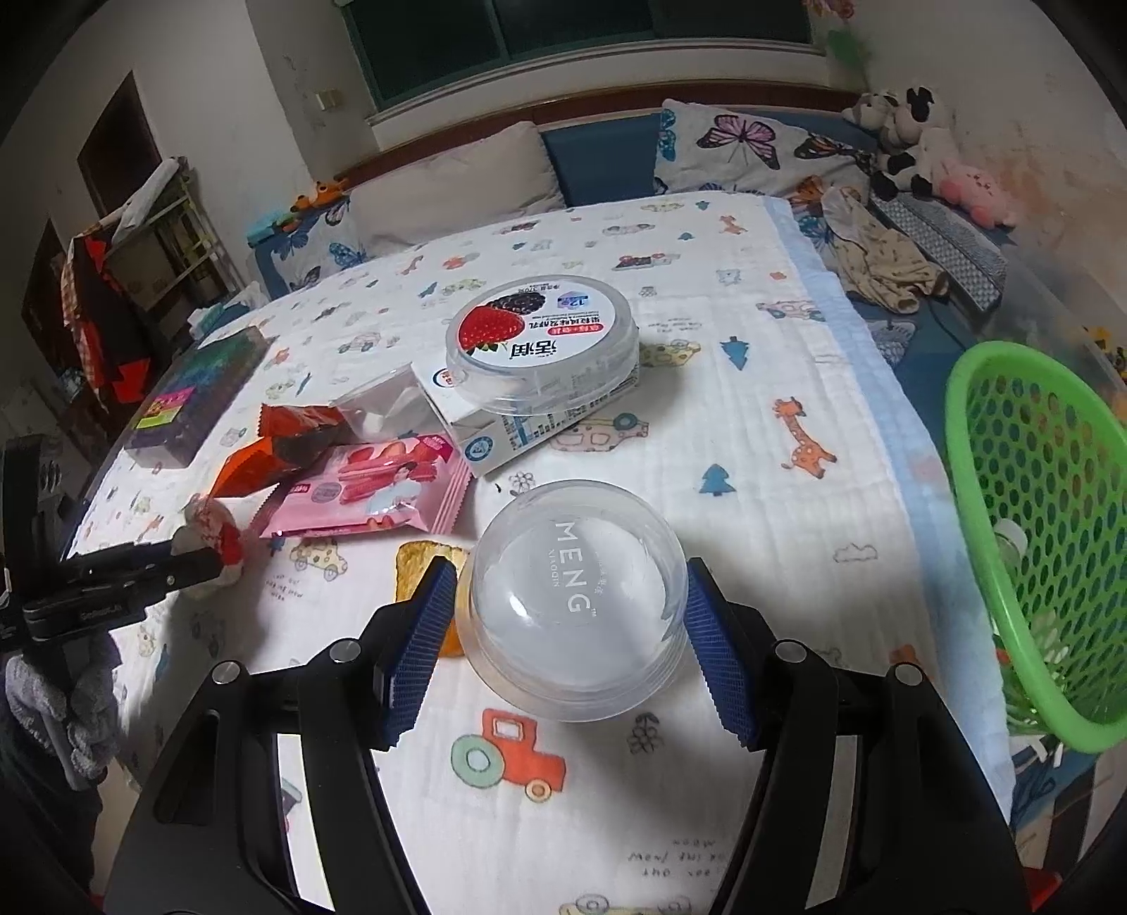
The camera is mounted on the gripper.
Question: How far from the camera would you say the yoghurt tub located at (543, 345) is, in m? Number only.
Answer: 0.180

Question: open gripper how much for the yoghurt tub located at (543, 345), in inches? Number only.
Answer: 3.4

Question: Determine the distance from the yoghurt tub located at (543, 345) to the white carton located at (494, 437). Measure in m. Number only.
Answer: 0.051

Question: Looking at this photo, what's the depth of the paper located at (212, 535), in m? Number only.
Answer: 0.189

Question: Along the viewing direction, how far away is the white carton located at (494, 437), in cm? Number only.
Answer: 20.4

